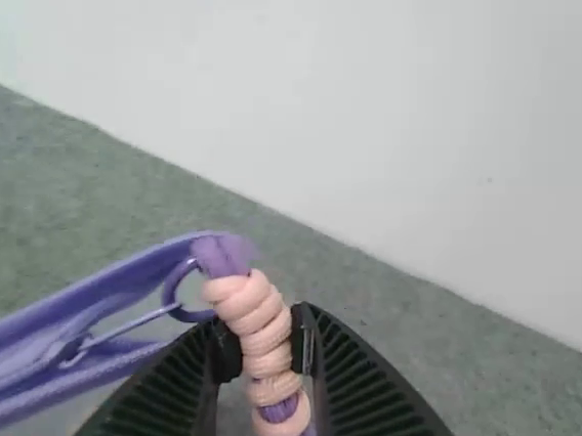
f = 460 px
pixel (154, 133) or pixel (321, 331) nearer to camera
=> Pixel (321, 331)
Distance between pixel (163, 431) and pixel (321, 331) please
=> 4.5 cm
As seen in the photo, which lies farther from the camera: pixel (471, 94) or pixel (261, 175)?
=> Pixel (261, 175)
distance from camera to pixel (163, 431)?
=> 8.2 cm
